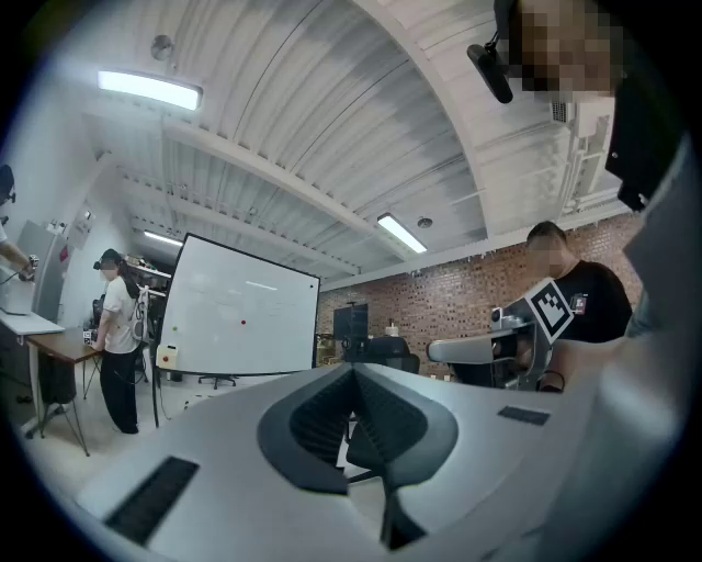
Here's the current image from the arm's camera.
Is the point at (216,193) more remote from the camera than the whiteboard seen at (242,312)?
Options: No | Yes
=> Yes
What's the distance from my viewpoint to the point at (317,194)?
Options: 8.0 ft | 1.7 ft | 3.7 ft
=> 8.0 ft
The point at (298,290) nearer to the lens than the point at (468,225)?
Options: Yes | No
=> Yes
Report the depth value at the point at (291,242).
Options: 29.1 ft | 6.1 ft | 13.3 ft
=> 13.3 ft
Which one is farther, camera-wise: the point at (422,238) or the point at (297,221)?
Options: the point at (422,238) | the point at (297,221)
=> the point at (422,238)
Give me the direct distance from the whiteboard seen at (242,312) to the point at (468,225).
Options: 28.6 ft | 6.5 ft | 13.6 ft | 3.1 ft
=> 13.6 ft
